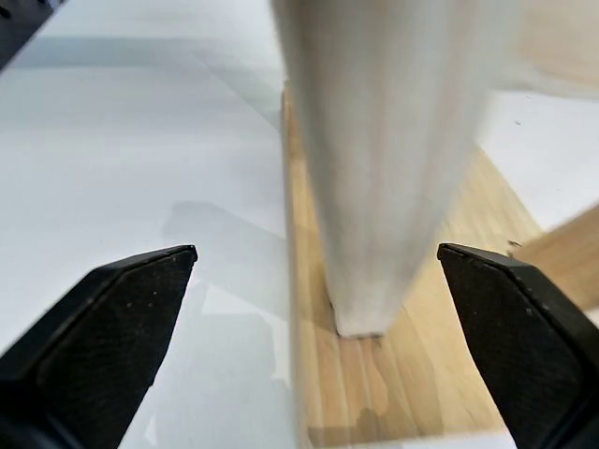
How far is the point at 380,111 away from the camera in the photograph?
54 millimetres

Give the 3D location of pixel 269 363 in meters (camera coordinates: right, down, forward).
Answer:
(-0.020, 0.061, 0.137)

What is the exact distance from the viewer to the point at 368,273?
8.8 centimetres

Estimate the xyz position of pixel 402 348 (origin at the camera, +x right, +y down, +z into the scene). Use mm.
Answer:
(41, 49, 126)

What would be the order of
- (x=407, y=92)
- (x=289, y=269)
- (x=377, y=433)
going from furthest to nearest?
(x=289, y=269), (x=377, y=433), (x=407, y=92)

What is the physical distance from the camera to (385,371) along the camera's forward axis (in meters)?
0.121

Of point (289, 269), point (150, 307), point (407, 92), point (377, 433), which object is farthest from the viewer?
point (289, 269)

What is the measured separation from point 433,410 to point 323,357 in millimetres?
48

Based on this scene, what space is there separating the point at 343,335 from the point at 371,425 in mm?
34

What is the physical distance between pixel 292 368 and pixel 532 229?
0.555ft

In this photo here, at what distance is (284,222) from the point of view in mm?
187

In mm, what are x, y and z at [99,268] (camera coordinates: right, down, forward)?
(-51, 7, 68)

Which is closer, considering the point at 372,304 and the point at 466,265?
the point at 466,265

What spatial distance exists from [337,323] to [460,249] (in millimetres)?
66

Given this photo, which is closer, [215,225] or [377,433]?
[377,433]

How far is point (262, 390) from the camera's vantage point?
0.430ft

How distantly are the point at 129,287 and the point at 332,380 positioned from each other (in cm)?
8.5

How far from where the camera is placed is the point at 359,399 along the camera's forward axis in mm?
113

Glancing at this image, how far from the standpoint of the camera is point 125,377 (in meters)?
0.066

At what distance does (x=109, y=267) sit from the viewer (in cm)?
6.9

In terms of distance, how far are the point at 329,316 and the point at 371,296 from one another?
0.100 feet

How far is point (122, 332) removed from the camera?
0.213 feet

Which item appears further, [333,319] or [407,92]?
[333,319]
